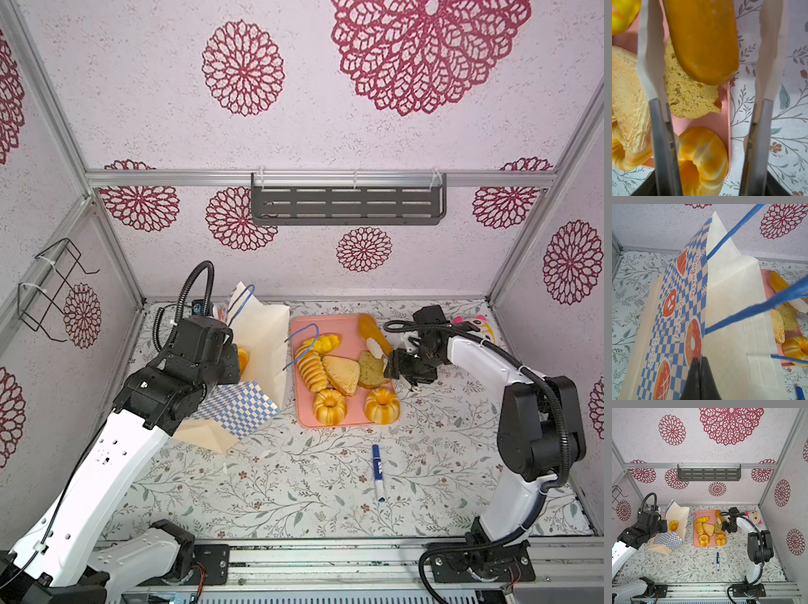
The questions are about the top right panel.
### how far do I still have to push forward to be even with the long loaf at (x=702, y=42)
1.9 cm.

